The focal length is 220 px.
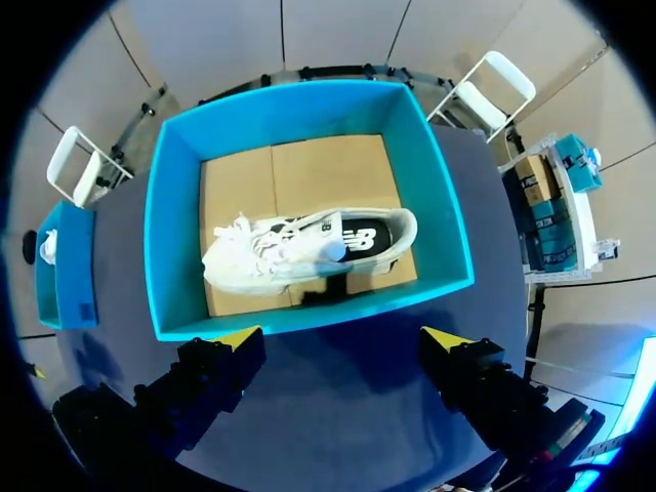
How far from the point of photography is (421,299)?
0.671 ft

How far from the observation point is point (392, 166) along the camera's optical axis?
36.4cm

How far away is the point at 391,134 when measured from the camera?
0.336 metres

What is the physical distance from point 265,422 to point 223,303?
0.769ft

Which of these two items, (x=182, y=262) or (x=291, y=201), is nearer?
(x=182, y=262)

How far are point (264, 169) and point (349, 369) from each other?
36.6 centimetres

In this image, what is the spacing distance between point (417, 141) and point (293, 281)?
0.828ft

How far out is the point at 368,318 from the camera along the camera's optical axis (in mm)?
333

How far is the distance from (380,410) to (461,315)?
0.234 metres

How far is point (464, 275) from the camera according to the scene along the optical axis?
22.5cm

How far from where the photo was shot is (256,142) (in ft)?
1.064

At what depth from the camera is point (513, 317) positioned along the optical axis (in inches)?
14.65

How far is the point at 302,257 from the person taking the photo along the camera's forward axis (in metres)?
0.228

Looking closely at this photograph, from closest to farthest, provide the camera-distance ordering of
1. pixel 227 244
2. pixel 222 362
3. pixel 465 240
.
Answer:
pixel 222 362 < pixel 465 240 < pixel 227 244

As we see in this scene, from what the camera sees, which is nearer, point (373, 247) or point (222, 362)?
point (222, 362)

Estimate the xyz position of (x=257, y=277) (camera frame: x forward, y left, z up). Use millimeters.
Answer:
(243, 101, -30)

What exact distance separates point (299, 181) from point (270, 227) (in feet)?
0.406

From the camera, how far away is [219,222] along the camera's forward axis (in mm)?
317

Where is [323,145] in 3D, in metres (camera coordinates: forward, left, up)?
(0.358, 0.035, 0.194)

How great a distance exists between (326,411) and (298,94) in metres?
0.504

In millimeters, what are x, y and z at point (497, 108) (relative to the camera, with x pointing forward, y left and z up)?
(1080, -1226, 1138)

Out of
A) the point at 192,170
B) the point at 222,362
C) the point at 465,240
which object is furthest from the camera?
the point at 192,170

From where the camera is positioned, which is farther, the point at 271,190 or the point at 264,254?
the point at 271,190
